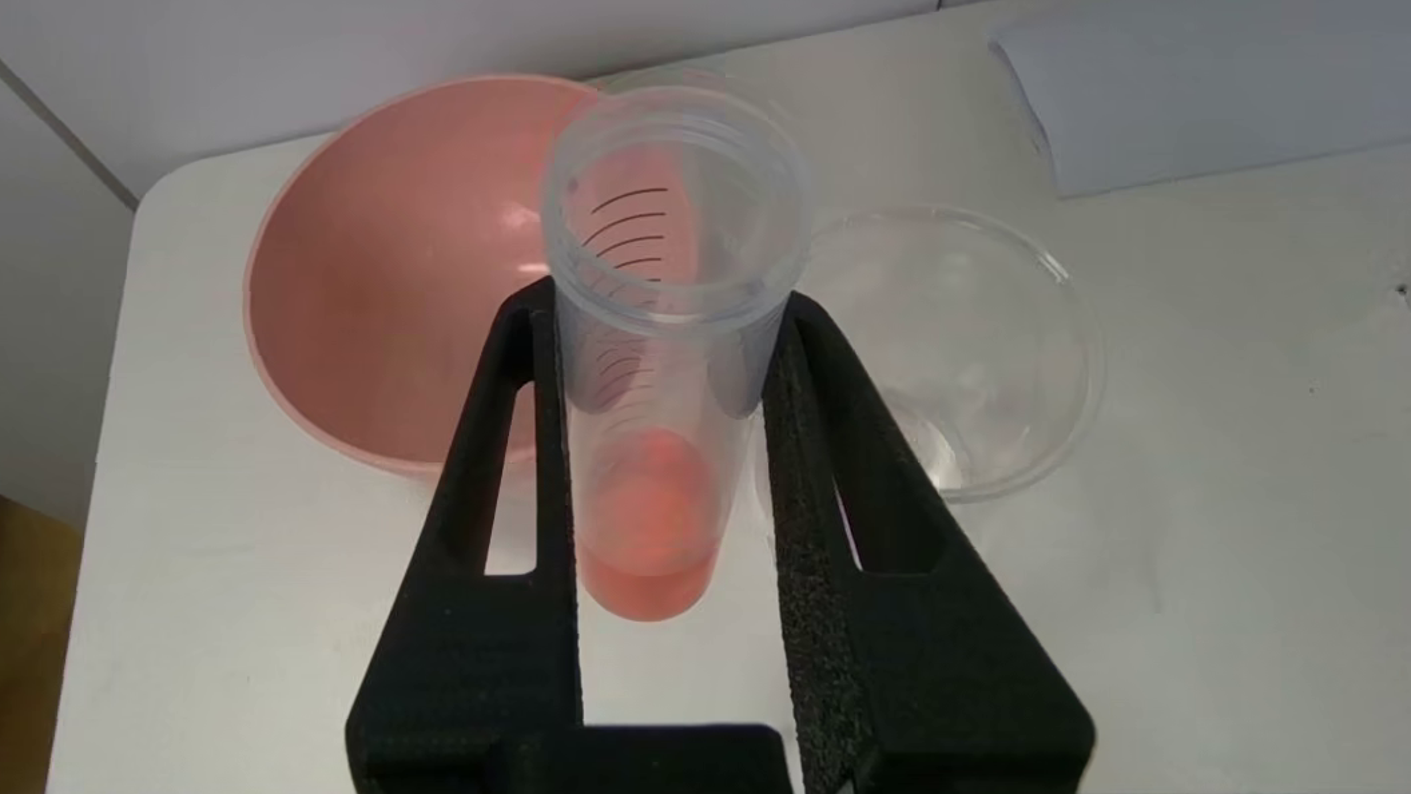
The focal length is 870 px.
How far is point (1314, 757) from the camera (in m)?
0.245
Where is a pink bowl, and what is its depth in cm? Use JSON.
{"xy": [372, 263], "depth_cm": 33.0}
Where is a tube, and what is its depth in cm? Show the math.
Position in the image: (652, 424)
Edges: (561, 364), (775, 342)
Size in the image = √((775 - 561)² + (364 - 342)²) = 215 px
Actual size ≈ 2.8 cm
Distance from the camera = focal length × actual size / size in the image = 870 × 2.8 / 215 = 11.3 cm
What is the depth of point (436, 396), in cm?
32.7
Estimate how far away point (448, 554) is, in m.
0.082
